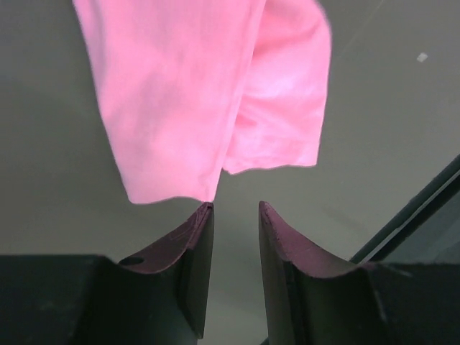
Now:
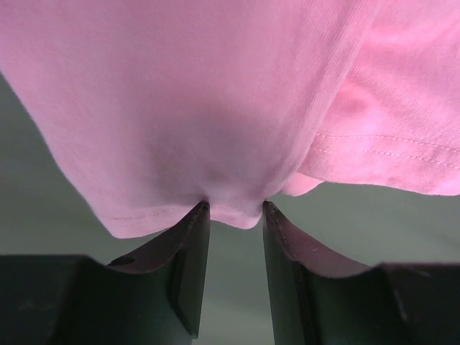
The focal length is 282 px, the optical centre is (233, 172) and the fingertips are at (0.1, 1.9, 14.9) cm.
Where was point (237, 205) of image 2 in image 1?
[204, 184]
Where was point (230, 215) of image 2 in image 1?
[199, 191]
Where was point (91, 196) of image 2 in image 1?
[121, 165]
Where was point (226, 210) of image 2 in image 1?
[196, 187]
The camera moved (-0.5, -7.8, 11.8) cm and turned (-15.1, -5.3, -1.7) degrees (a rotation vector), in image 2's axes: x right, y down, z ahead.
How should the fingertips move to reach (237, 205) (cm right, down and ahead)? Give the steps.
In image 1: (204, 184)
Lens distortion: small
Without the rotation = (204, 184) rotated by (15.1, 5.3, 1.7) degrees = (231, 108)
Shift in y = 108 − 205 = -97 px
Pixels from centre = 108 − 172 = -64 px
Depth = (focal length × move down − pixels from centre × move ahead) ÷ shift = (282 × (-7.8) − (-64) × 11.8) ÷ (-97) = (-2199.6 − (-755.2)) ÷ (-97) = -1444.4 ÷ (-97) = 14.9 cm
Right of the camera = (x − centre x) × depth ÷ focal length = (237 − 233) × 14.9 ÷ 282 = 0.2 cm
Down from the camera = (y − centre y) × depth ÷ focal length = (205 − 172) × 14.9 ÷ 282 = 1.7 cm
Offset = (right, down, depth) − fingertips = (0.2, 1.7, 14.9) − (0.1, 1.9, 14.9) = (0.1, -0.2, 0.0) cm
Is that point where the fingertips would close? yes
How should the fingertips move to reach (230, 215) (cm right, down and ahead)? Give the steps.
In image 1: (199, 191)
Lens distortion: small
Without the rotation = (199, 191) rotated by (15.1, 5.3, 1.7) degrees = (226, 115)
Shift in y = 115 − 215 = -100 px
Pixels from centre = 115 − 172 = -57 px
Depth = (focal length × move down − pixels from centre × move ahead) ÷ shift = (282 × (-7.8) − (-57) × 11.8) ÷ (-100) = (-2199.6 − (-672.6)) ÷ (-100) = -1527 ÷ (-100) = 15.3 cm
Right of the camera = (x − centre x) × depth ÷ focal length = (230 − 233) × 15.3 ÷ 282 = -0.2 cm
Down from the camera = (y − centre y) × depth ÷ focal length = (215 − 172) × 15.3 ÷ 282 = 2.3 cm
Offset = (right, down, depth) − fingertips = (-0.2, 2.3, 15.3) − (0.1, 1.9, 14.9) = (-0.3, 0.4, 0.4) cm
Is that point where the fingertips would close? yes
